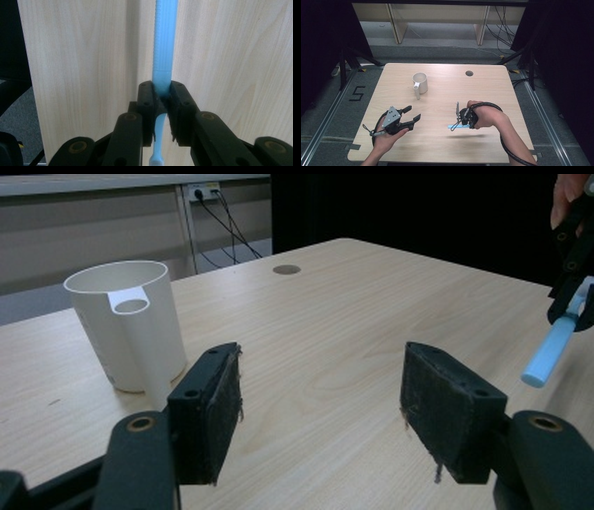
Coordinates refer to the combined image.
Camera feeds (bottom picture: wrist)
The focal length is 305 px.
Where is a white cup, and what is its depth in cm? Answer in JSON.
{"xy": [126, 324], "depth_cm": 19.1}
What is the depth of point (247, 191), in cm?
168.2
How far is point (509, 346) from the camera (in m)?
0.329
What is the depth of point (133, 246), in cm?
148.4
